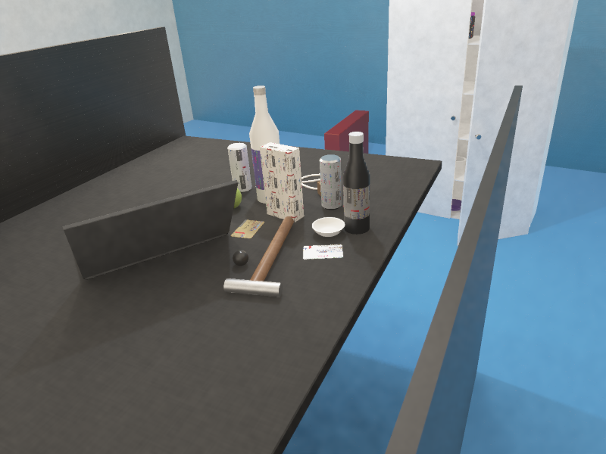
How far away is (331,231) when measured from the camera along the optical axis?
108.3cm

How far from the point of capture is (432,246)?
2.585 meters

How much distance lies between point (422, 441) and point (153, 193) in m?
1.169

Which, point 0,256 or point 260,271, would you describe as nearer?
point 260,271

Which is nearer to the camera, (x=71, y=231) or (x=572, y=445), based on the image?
(x=71, y=231)

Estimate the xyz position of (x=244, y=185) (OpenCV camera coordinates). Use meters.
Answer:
(-0.167, -0.117, 1.308)

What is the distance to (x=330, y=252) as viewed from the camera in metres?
1.007

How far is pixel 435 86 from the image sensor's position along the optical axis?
2.545m

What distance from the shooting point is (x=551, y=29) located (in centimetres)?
209.4

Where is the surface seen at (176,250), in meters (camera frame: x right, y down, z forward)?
(-0.289, 0.055, 1.054)

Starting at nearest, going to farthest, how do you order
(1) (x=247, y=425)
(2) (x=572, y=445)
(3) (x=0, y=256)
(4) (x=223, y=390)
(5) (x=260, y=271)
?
(1) (x=247, y=425), (4) (x=223, y=390), (5) (x=260, y=271), (3) (x=0, y=256), (2) (x=572, y=445)

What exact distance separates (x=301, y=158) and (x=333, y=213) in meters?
0.420

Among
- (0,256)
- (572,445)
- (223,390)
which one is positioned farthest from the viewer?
(572,445)

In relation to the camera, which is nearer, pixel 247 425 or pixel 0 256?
pixel 247 425

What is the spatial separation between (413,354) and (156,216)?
4.377 ft

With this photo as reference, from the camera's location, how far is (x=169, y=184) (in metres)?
1.413

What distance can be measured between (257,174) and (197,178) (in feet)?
1.003

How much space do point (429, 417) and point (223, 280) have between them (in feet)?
2.052

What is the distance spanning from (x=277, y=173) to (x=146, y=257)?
0.356 m

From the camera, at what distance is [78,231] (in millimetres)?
822

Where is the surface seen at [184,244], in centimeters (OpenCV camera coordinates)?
(-27.0, 4.1, 105.1)

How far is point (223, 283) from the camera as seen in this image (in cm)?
93.1

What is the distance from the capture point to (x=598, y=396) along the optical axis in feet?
5.378
